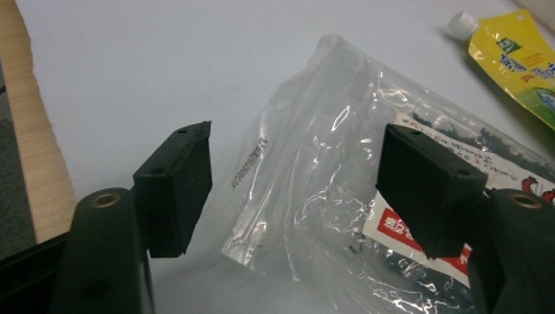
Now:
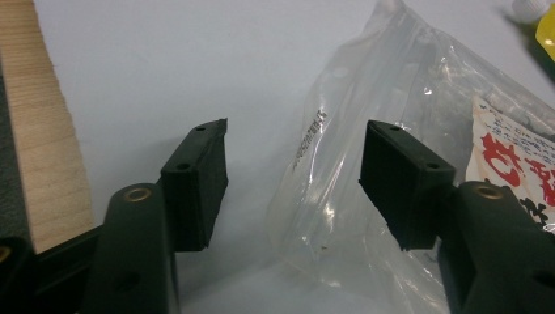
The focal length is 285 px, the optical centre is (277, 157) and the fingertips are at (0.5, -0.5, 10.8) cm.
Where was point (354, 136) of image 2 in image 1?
[286, 158]
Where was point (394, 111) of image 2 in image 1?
[324, 133]
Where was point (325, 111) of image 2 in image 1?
[266, 138]
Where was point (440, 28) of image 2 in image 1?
[374, 56]
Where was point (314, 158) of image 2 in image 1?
[255, 177]
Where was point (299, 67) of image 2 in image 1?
[244, 105]
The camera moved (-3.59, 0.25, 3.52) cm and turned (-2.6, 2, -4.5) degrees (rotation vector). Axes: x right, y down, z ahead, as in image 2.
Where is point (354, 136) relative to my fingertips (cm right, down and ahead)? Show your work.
Match in image 1: (286, 158)
Lens distortion: small
Corrected for the turn = (286, 158) rotated by (2.6, -2, 4.5) degrees = (276, 145)
Shift in x = 276 - 354 = -78 px
Pixels from centre = 276 - 277 = -1 px
Depth = (focal length * move right - pixels from centre * move ahead) / shift = (285 * (-3.59) - (-1) * 3.52) / (-78) = (-1023.15 - (-3.52)) / (-78) = -1019.63 / (-78) = 13.1 cm
Right of the camera = (x - centre x) * depth / focal length = (354 - 277) * 13.1 / 285 = 3.5 cm
Down from the camera = (y - centre y) * depth / focal length = (136 - 157) * 13.1 / 285 = -1.0 cm
From the fingertips = (right, down, depth) - fingertips = (3.5, -1.0, 13.1) - (0.5, -0.5, 10.8) = (3.0, -0.5, 2.3) cm
Between the fingers? no
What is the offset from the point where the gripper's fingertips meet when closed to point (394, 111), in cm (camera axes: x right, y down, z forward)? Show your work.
Match in image 1: (324, 133)
Lens distortion: small
Corrected for the turn = (324, 133) rotated by (2.6, -2, 4.5) degrees = (316, 123)
Shift in x = 316 - 394 = -78 px
Pixels from centre = 316 - 277 = 39 px
Depth = (focal length * move right - pixels from centre * move ahead) / shift = (285 * (-3.59) - 39 * 3.52) / (-78) = (-1023.15 - 137.28) / (-78) = -1160.43 / (-78) = 14.9 cm
Right of the camera = (x - centre x) * depth / focal length = (394 - 277) * 14.9 / 285 = 6.1 cm
Down from the camera = (y - centre y) * depth / focal length = (111 - 157) * 14.9 / 285 = -2.4 cm
From the fingertips = (right, down, depth) - fingertips = (6.1, -2.4, 14.9) - (0.5, -0.5, 10.8) = (5.6, -1.9, 4.1) cm
Between the fingers? no
